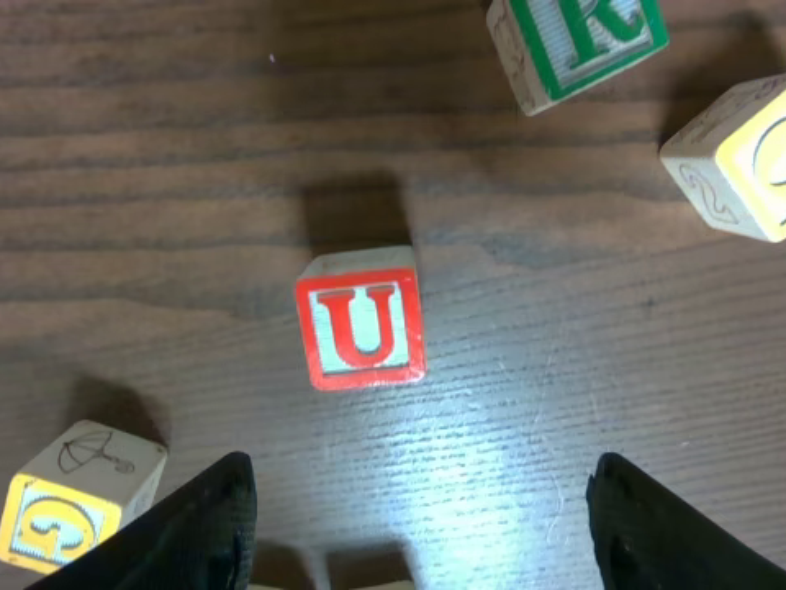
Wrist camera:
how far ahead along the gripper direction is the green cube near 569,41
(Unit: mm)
That'd be 59 mm.
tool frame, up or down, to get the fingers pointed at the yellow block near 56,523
The gripper should go down.
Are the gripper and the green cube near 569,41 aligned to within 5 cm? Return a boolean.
false
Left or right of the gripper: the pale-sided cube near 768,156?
Right, that's it.
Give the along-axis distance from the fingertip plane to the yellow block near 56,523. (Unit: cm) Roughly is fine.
About 3 cm, forward only.
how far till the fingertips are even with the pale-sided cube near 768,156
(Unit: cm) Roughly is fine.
Still 5 cm.
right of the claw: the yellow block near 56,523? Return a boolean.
false
